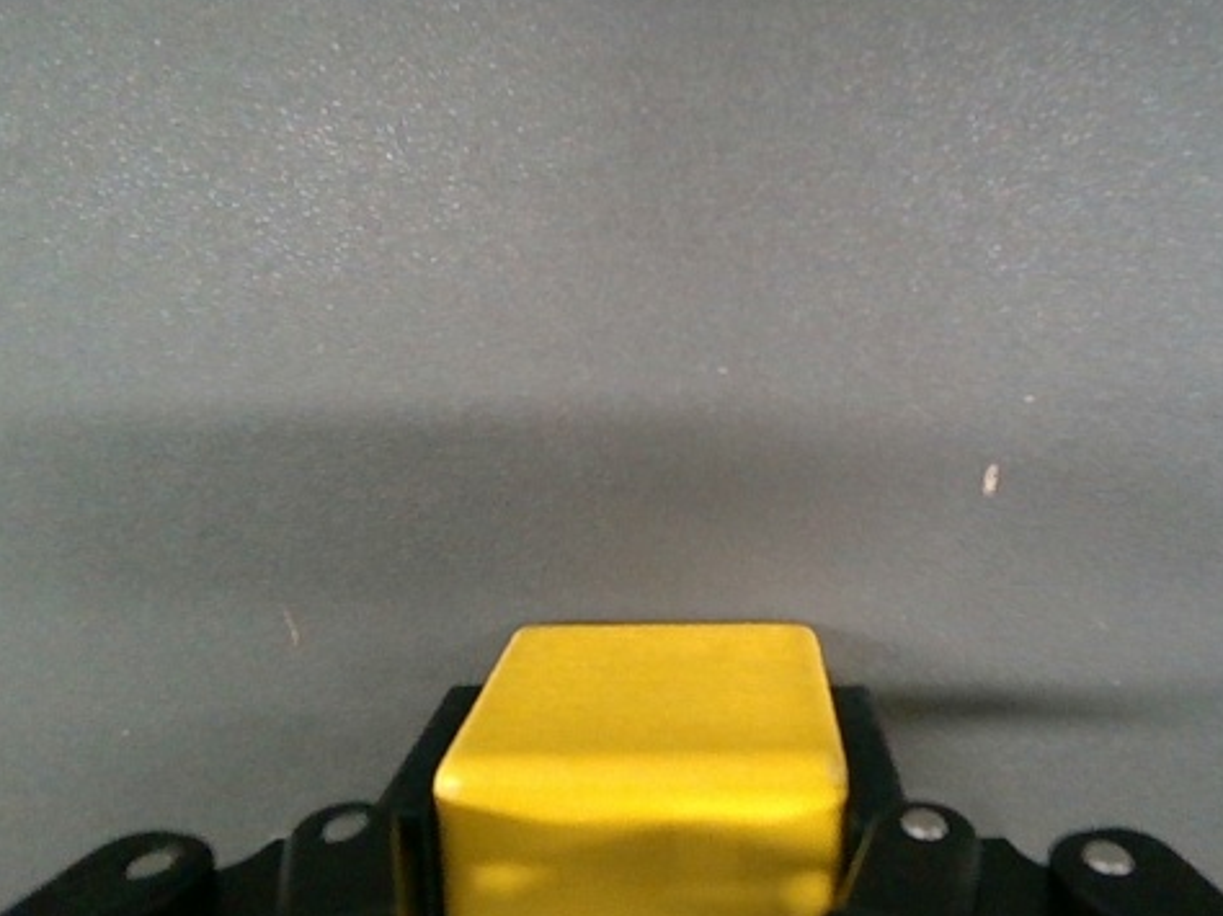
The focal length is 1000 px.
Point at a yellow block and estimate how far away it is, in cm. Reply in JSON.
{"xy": [638, 808], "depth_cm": 11.8}
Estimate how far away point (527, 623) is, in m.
0.166
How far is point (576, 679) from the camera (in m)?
0.142
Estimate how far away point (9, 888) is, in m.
0.176
